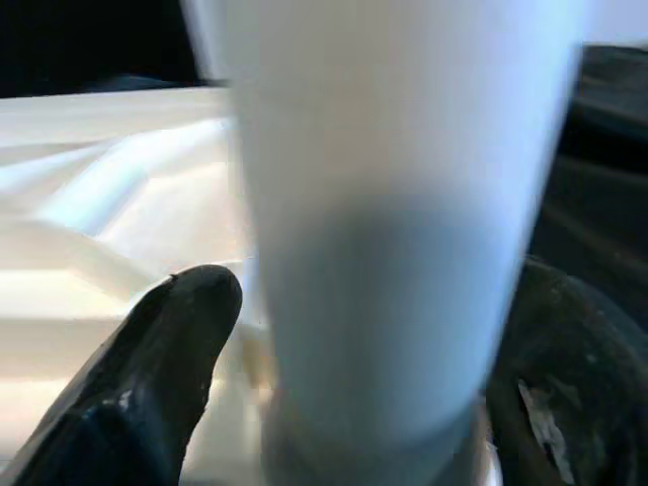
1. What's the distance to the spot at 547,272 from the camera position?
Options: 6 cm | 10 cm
6 cm
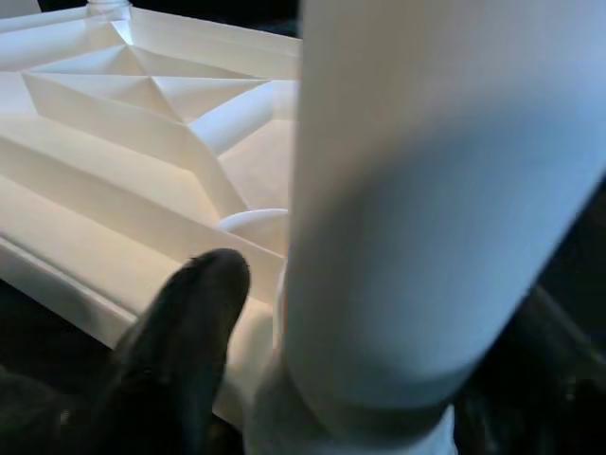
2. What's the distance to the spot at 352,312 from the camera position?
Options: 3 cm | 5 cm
5 cm
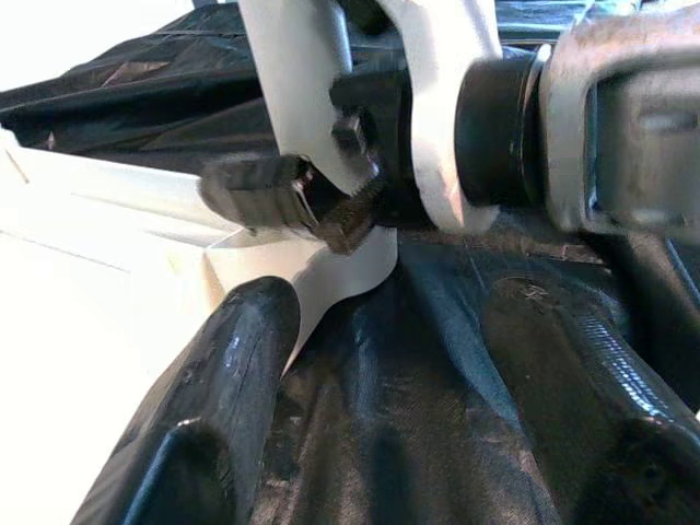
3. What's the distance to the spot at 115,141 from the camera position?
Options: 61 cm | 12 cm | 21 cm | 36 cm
36 cm
